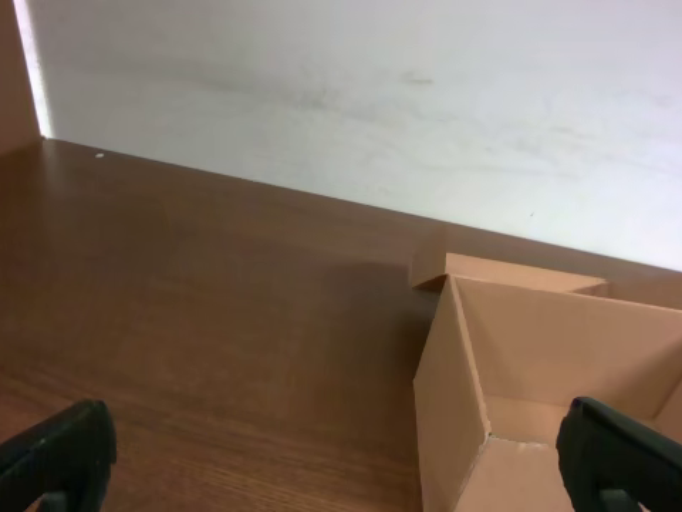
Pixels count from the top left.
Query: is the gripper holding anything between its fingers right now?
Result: no, nothing
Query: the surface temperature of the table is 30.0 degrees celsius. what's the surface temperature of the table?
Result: 30.0 degrees celsius
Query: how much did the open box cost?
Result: can't tell from the photo
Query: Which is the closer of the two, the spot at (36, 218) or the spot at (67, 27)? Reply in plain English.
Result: Looks like the spot at (36, 218).
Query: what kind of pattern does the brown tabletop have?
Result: wood grain
